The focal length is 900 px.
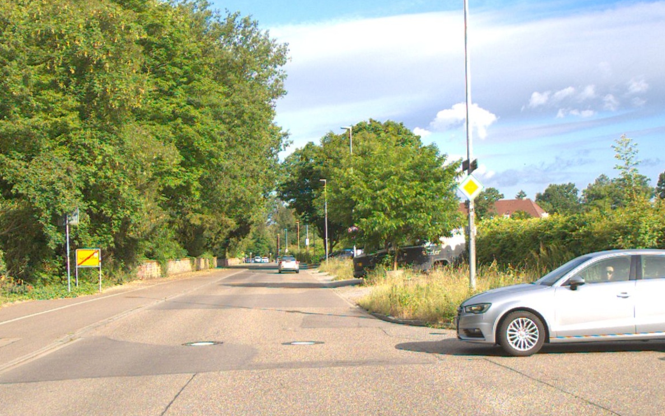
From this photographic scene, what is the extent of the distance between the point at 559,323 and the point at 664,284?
1507 mm

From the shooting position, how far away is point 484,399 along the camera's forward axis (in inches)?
345

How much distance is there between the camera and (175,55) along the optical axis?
5656cm

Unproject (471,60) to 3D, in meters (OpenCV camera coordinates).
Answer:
(2.98, -3.00, 19.69)

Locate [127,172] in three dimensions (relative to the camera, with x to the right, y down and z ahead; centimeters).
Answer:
(-889, -148, 3887)

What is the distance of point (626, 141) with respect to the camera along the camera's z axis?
18434mm

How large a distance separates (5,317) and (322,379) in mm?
14645

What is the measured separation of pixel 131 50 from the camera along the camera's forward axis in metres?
40.6

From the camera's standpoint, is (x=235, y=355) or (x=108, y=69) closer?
(x=235, y=355)

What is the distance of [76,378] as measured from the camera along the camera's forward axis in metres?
11.6

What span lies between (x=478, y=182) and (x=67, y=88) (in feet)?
85.0

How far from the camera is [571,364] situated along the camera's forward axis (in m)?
11.3

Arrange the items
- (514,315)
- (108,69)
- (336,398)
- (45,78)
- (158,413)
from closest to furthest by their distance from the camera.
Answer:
1. (158,413)
2. (336,398)
3. (514,315)
4. (108,69)
5. (45,78)

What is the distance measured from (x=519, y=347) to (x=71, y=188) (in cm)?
2572

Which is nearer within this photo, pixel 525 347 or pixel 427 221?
pixel 525 347

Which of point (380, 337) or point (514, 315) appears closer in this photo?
point (514, 315)

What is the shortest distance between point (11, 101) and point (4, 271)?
687 centimetres

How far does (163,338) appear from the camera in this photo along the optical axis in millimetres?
17574

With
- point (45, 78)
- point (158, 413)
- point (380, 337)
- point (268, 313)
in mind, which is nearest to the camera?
point (158, 413)

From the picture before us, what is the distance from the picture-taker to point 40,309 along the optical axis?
25.7 m

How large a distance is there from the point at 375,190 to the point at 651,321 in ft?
86.8

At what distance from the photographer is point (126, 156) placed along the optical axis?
129 ft

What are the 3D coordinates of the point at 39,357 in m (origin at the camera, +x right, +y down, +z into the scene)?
(-4.86, 2.36, 14.72)
